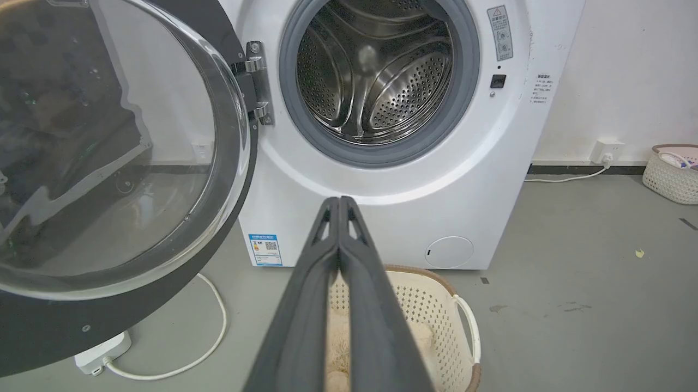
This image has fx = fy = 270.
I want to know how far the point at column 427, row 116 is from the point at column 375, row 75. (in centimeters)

34.9 cm

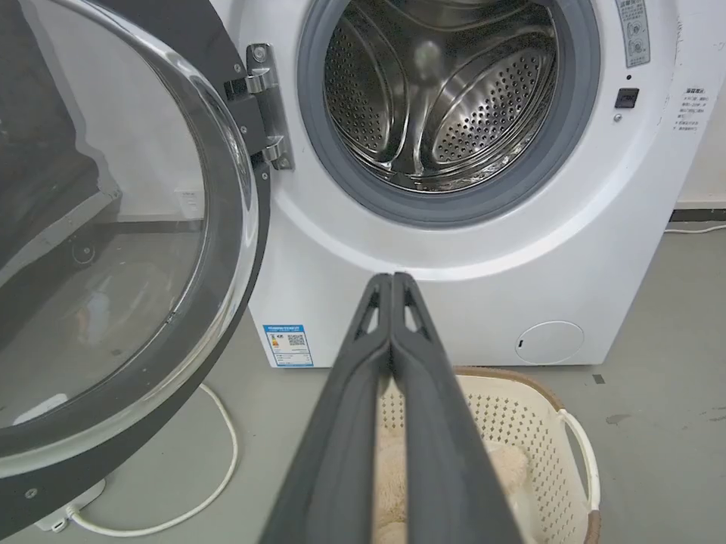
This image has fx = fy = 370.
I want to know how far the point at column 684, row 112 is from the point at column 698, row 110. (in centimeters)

1.6 cm

